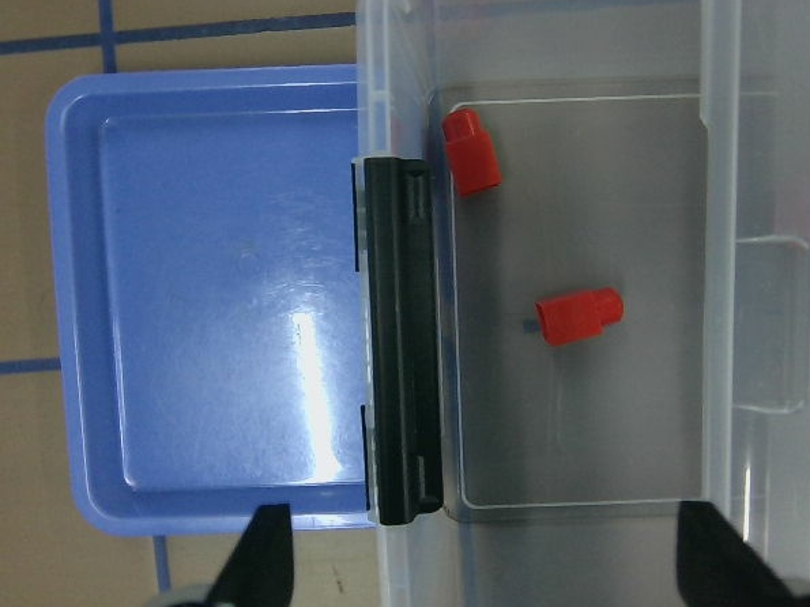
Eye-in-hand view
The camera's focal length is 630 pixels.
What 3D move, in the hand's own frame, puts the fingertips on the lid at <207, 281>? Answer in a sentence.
In gripper coordinates, the offset from the fingertips to the lid at <207, 281> is 19 cm to the left, 3 cm up and 32 cm forward.

